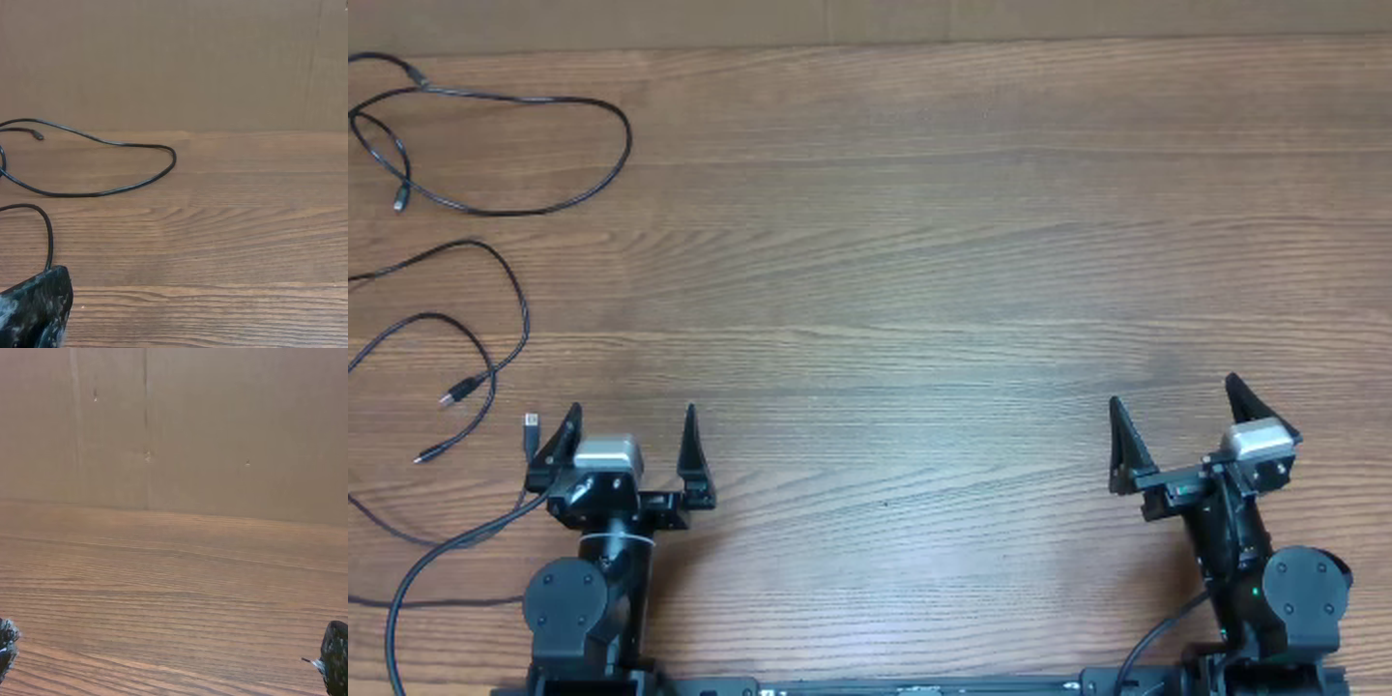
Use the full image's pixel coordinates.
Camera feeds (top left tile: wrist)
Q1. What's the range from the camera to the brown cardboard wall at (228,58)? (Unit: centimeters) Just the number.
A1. 54.7

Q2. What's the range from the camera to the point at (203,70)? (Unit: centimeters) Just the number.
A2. 56.4

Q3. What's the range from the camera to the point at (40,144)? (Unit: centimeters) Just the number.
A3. 61.4

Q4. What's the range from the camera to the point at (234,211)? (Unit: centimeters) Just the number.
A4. 38.8

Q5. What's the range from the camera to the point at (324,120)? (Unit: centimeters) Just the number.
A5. 57.2

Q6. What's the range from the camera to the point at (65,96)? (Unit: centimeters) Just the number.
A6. 62.3

